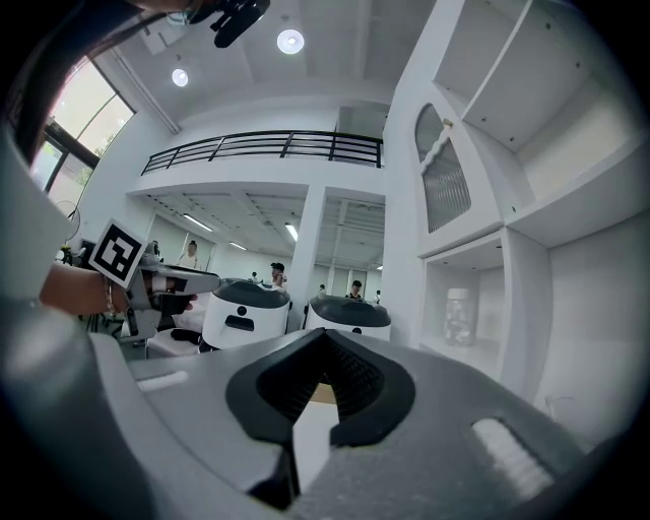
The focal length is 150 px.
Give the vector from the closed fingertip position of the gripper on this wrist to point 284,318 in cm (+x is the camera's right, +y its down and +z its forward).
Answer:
(-24.9, 34.4, 80.5)

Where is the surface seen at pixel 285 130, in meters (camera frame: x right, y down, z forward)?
(-0.703, -2.227, 2.239)

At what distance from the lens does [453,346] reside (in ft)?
0.890

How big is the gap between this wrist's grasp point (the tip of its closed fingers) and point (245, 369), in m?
0.059

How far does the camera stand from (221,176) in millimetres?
1906

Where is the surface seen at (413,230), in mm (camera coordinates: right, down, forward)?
(606, -176, 961)

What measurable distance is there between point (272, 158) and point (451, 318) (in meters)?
2.467

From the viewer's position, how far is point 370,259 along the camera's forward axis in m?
5.206

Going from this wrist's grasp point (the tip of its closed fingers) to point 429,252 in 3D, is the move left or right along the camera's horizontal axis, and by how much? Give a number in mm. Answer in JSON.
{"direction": "right", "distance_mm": 305}

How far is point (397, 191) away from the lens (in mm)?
1327

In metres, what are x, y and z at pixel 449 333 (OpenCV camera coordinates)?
(0.309, 0.195, 0.297)

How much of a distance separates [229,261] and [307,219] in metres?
5.455

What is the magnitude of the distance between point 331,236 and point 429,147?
3.380m

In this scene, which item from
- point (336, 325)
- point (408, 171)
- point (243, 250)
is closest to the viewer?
point (336, 325)

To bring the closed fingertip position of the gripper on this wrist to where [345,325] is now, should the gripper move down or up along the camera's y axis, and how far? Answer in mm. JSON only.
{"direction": "down", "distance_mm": 312}

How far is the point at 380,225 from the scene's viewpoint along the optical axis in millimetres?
2937

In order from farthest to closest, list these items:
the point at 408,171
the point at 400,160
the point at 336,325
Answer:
the point at 400,160 → the point at 408,171 → the point at 336,325

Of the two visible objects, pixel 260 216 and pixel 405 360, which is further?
pixel 260 216

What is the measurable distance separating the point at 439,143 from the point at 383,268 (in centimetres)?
131.0

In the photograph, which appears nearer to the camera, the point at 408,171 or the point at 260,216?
the point at 408,171

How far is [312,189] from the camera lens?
1.779 meters

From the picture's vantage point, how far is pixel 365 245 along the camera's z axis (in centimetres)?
412.2

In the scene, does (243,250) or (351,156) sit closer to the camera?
(351,156)

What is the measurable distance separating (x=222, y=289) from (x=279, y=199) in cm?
224.4

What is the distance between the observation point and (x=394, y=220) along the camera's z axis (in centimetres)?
136.9

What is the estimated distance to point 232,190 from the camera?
83.77 inches

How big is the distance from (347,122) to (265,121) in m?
1.862
